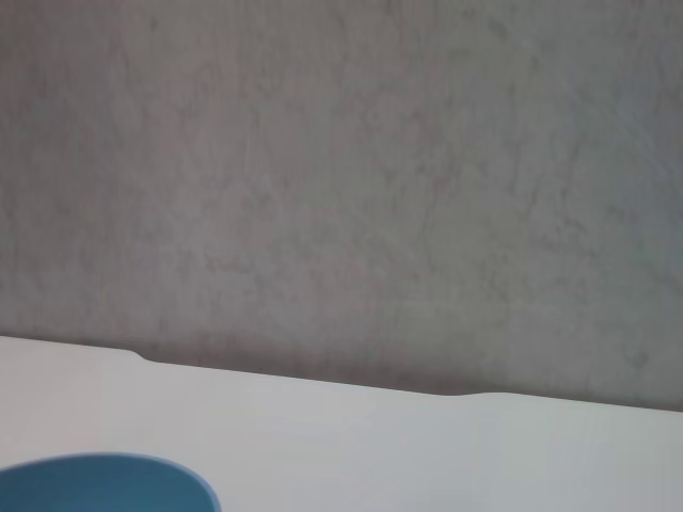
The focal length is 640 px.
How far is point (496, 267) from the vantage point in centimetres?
57.7

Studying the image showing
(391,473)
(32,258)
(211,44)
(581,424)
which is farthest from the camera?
(32,258)

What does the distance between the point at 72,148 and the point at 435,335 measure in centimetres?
44.1

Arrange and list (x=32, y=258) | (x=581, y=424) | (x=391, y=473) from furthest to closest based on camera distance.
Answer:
(x=32, y=258) → (x=581, y=424) → (x=391, y=473)

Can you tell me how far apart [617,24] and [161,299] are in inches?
20.22

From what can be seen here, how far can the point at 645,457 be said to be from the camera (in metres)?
0.47

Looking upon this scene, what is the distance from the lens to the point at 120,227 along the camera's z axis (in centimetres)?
71.0

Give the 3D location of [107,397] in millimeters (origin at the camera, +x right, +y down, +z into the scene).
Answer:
(-222, 129, 599)

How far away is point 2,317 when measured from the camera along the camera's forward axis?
80.0cm

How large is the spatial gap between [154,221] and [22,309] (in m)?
0.23

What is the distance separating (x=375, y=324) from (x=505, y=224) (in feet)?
0.52

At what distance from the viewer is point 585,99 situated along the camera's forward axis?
1.726 feet

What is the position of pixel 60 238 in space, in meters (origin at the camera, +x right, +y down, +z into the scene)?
(-0.328, -0.022, 0.742)

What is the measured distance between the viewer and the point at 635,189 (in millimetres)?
529

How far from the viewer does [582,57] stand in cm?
52.1

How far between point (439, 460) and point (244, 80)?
389mm

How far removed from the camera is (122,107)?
678 millimetres

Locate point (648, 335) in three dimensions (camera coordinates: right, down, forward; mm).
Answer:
(253, 66, 550)

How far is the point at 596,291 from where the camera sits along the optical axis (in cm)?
55.6

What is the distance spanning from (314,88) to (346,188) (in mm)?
97

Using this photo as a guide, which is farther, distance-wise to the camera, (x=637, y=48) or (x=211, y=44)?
(x=211, y=44)

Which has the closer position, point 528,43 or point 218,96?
point 528,43

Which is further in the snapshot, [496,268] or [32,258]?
[32,258]
